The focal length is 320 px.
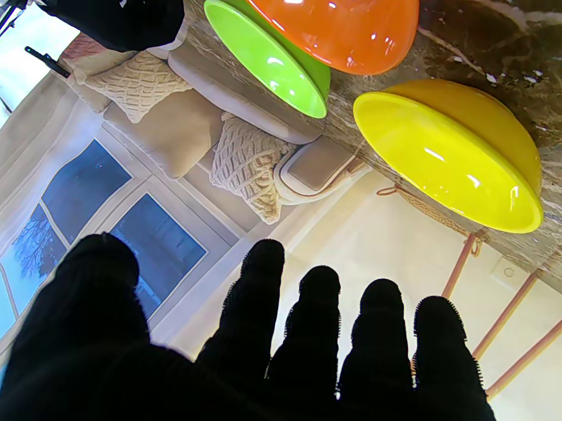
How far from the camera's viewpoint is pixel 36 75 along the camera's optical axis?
107.3cm

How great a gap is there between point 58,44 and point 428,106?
1183 millimetres

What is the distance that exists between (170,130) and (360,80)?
1.823ft

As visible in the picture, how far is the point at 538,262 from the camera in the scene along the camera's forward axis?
1.341 ft

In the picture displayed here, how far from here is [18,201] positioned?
0.79 metres

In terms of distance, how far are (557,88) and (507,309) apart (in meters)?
0.42

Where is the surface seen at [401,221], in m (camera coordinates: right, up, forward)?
(0.205, -0.018, 0.542)

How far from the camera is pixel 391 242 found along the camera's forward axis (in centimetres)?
53.1

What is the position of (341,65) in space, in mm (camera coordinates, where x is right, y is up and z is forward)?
(35, 85, 189)

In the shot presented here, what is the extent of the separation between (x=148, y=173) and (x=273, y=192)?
0.30 meters

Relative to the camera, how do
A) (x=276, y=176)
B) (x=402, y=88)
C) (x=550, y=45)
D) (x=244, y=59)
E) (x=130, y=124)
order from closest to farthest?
(x=550, y=45) < (x=402, y=88) < (x=244, y=59) < (x=276, y=176) < (x=130, y=124)

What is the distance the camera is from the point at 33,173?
2.652 ft

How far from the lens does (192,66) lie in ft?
2.53

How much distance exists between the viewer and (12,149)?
858mm

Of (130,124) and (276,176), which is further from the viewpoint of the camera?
(130,124)

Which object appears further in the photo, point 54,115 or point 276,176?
point 54,115

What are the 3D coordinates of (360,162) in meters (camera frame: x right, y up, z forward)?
(0.148, 0.089, 0.594)

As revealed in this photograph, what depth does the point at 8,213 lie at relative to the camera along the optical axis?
0.79 metres

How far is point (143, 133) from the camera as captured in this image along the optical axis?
76.6 centimetres

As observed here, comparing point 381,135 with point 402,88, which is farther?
point 381,135

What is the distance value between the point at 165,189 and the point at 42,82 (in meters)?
0.61

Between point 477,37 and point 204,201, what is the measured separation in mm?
549

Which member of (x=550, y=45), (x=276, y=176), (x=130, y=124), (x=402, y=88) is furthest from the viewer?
(x=130, y=124)
